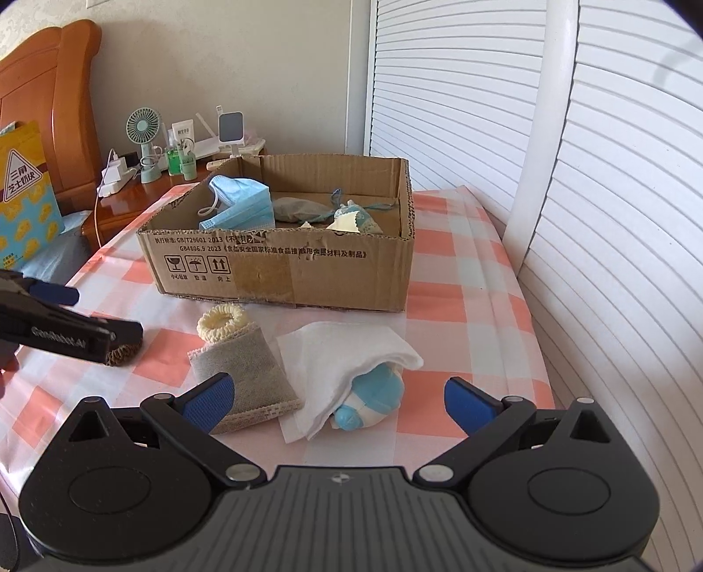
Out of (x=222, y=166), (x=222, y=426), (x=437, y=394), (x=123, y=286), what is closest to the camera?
(x=222, y=426)

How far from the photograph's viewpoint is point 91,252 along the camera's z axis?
62.5 cm

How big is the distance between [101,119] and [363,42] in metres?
0.885

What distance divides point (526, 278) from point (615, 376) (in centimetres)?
18.5

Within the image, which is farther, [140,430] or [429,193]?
[429,193]

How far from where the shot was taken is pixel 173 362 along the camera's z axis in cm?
25.1

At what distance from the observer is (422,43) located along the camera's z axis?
54.0cm

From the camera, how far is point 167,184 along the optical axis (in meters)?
0.721

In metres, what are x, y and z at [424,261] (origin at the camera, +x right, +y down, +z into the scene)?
(0.093, -0.045, 0.356)

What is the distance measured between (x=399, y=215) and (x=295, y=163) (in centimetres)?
17.5

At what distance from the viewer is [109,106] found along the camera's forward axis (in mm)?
711

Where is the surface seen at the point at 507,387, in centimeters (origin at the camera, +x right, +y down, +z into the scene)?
(13.2, 6.7, 22.8)

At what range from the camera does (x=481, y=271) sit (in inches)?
13.61

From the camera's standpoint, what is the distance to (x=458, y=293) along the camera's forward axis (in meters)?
0.315

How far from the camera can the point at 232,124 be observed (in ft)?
2.336

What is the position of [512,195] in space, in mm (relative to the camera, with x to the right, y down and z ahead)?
(262, -161, 430)

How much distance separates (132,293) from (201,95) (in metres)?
0.829

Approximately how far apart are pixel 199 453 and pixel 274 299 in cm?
24.1

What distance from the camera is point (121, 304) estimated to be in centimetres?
30.5

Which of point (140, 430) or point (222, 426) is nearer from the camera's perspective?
point (140, 430)

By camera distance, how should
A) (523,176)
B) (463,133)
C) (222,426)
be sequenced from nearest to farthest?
1. (222,426)
2. (523,176)
3. (463,133)

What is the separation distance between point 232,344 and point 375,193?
32.4 centimetres

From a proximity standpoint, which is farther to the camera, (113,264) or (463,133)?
(463,133)
